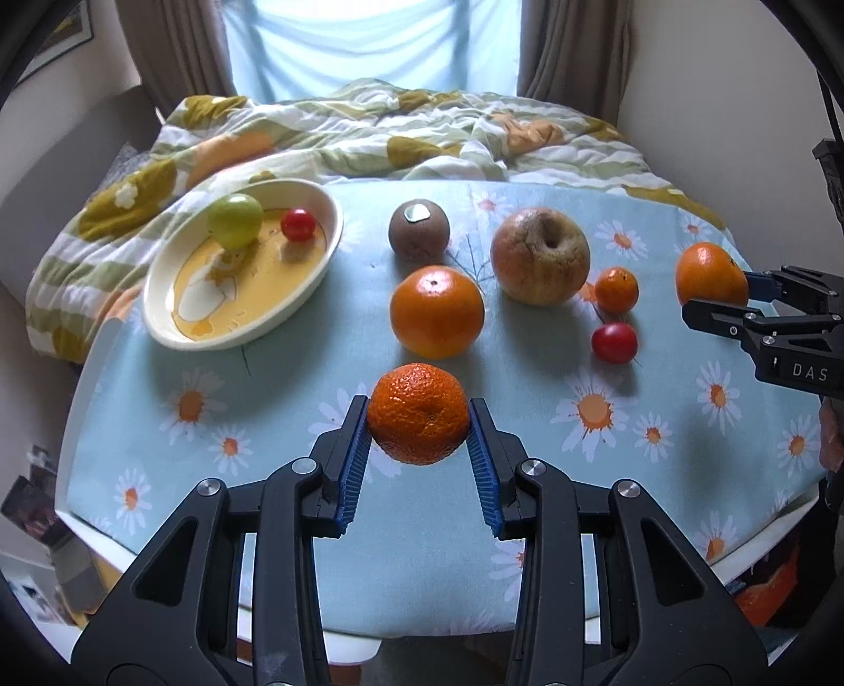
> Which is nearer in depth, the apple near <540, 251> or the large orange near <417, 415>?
The large orange, I think.
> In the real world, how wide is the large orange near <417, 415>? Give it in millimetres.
34 mm wide.
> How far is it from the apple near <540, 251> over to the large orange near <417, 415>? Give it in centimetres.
Best guess: 14.2 cm.
